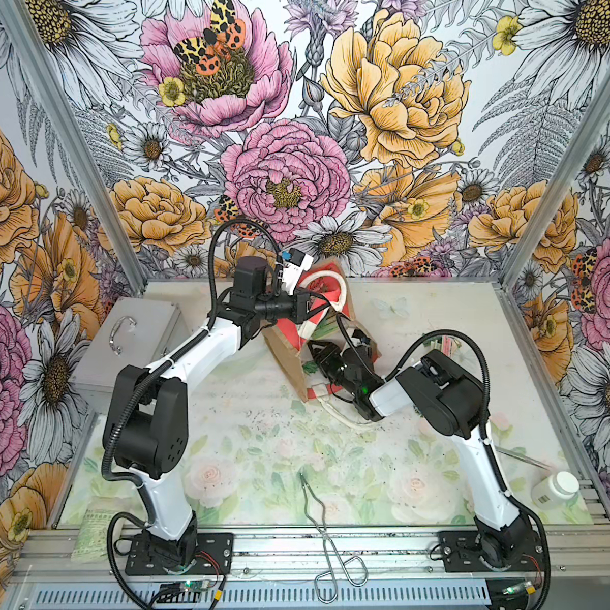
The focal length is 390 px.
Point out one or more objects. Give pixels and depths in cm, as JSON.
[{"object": "silver aluminium case", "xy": [154, 328], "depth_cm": 91.4}]
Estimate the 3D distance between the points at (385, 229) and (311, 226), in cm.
21.6
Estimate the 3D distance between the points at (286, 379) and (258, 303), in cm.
30.0
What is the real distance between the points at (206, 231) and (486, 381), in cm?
86.2
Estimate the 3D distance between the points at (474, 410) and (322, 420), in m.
0.42
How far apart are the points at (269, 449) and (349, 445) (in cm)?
18.8
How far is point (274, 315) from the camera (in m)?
0.77
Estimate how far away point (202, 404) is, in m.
0.96
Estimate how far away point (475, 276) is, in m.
1.28
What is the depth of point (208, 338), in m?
0.61
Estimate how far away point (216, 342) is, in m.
0.61
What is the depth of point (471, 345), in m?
0.62
